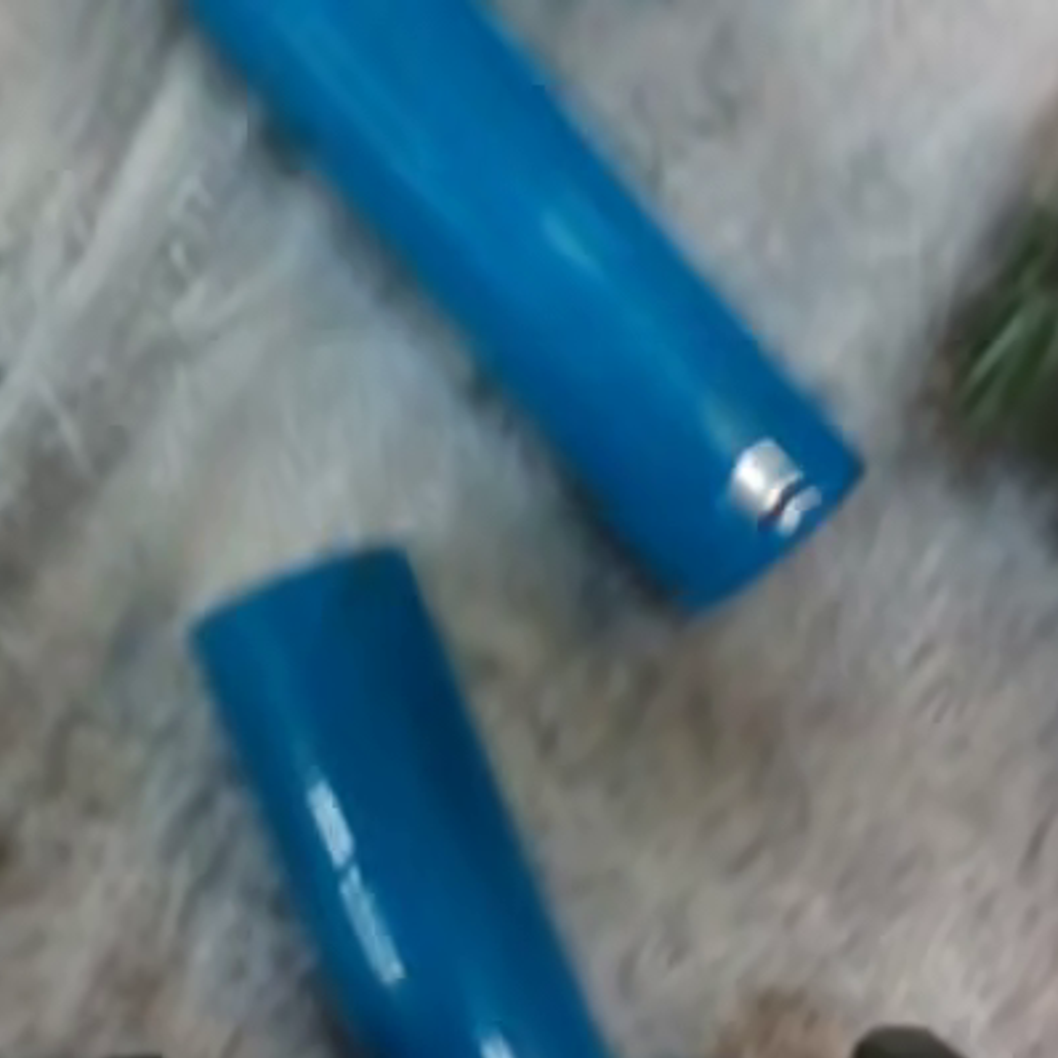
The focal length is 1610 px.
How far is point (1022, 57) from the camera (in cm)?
15.0
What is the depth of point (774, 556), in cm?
12.5
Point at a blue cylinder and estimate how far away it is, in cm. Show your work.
Pixel: (450, 976)
Endpoints: (332, 989), (542, 903)
Size in the image = sqrt((542 - 332)^2 + (989 - 903)^2) = 227 px
True size ≈ 1.6 cm
Depth = focal length * true size / size in the image = 1610 * 1.6 / 227 = 11.3 cm
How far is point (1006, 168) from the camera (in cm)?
14.8
